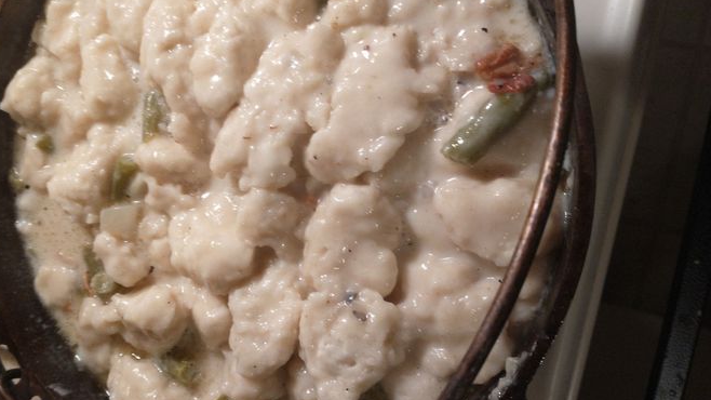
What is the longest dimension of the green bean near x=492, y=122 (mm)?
Looks like 58mm.

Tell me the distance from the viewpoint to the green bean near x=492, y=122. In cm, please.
Approximately 50.6cm.

